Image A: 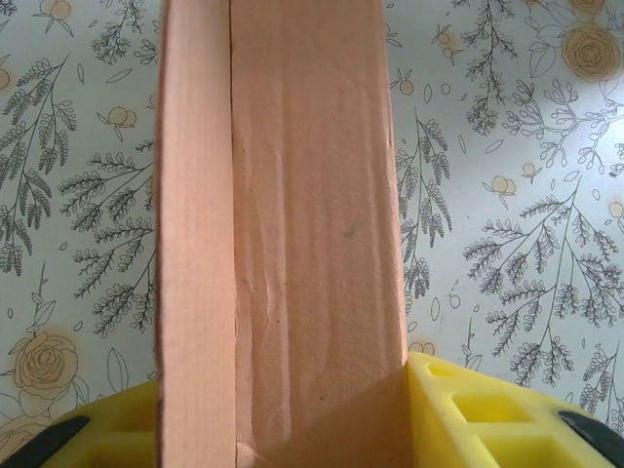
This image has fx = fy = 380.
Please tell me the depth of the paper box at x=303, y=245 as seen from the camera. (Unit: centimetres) 7.9
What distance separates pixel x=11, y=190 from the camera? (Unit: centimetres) 17.8
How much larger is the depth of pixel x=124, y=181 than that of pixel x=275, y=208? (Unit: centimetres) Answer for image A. 10.4
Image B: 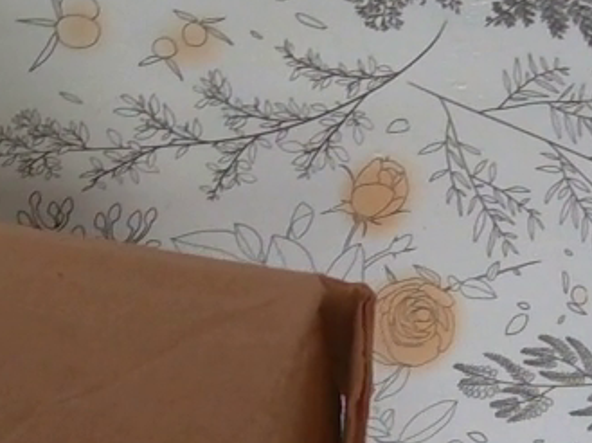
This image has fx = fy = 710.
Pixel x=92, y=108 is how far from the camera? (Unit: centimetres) 19.0
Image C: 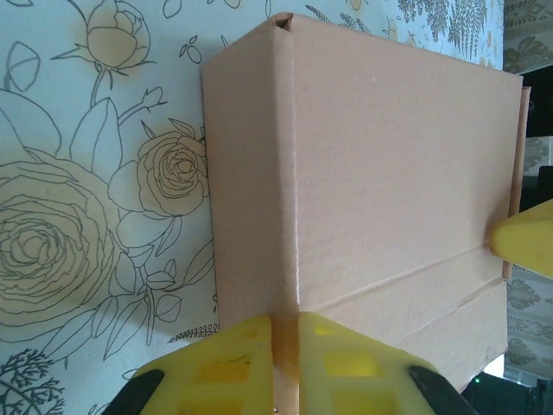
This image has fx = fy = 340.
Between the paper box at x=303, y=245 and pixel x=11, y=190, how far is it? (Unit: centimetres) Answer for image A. 17.4
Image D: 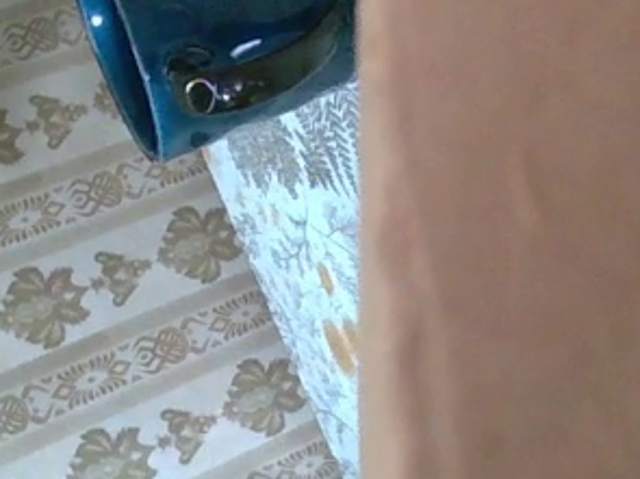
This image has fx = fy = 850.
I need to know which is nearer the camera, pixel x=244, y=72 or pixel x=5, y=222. pixel x=244, y=72
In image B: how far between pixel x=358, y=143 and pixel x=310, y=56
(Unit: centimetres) 2.8
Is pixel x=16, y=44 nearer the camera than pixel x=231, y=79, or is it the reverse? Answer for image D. pixel x=231, y=79
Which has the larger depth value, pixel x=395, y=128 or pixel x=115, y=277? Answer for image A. pixel x=395, y=128
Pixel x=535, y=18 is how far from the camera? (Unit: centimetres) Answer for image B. 22.0
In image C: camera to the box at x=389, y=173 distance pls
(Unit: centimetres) 10.2
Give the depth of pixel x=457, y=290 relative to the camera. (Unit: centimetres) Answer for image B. 20.9
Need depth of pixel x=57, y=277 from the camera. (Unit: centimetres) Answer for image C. 8.2
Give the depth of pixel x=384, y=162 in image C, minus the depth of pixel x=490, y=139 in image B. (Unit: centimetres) -11.5
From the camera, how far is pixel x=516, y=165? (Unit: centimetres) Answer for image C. 16.1
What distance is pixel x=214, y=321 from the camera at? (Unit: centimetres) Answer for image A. 6.4
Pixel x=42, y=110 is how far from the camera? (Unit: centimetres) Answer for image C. 7.7
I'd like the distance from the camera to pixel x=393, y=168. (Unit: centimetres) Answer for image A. 8.4
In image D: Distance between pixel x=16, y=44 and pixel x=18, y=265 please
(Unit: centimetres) 18.6
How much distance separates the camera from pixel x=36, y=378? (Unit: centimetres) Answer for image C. 8.0
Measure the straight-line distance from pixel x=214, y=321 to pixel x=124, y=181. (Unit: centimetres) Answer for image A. 14.8
